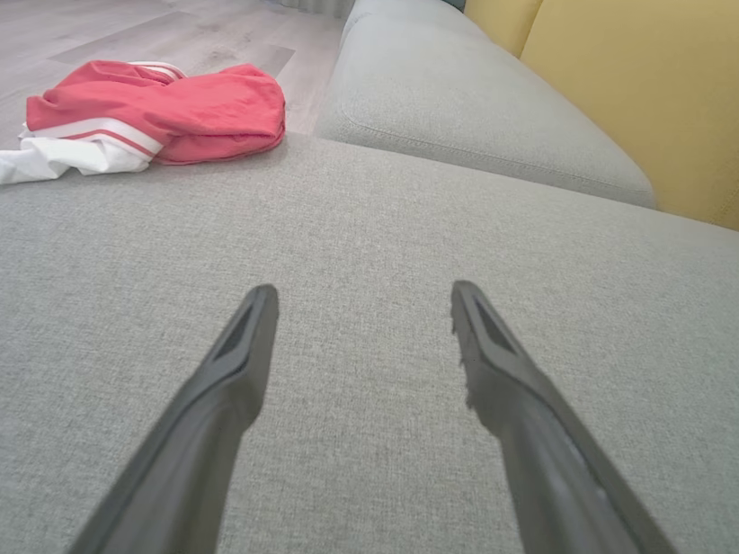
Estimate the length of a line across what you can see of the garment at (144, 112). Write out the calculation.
True size ~ 21.3 cm
Endpoints: (26, 124), (284, 100)
Apparent size = sqrt((284 - 26)**2 + (124 - 100)**2) = 259 px
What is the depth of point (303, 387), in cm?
21.1
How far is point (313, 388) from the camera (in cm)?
21.2
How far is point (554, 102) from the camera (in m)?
0.890
